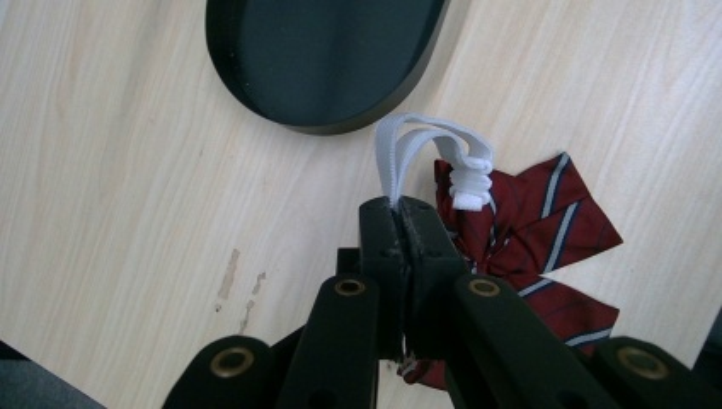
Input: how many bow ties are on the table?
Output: just one
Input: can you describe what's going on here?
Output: a dark gripper is reaching over a light wood-grain table, with its jaws closed by a white strap. a striped piece of fabric lies beside and under the gripper, and an open dark container sits at the top of the view.
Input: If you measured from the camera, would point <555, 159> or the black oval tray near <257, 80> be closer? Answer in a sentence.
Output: Comparing point <555, 159> and the black oval tray near <257, 80>, the smaller distance from the camera belongs to point <555, 159>.
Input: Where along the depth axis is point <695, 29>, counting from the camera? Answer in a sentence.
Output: The camera sees point <695, 29> at a depth of 20.8 cm.
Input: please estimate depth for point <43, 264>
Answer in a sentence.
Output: Relative to the camera, point <43, 264> sits at a depth of 31.6 cm.
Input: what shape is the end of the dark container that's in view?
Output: it's rounded, like the end of an oval.
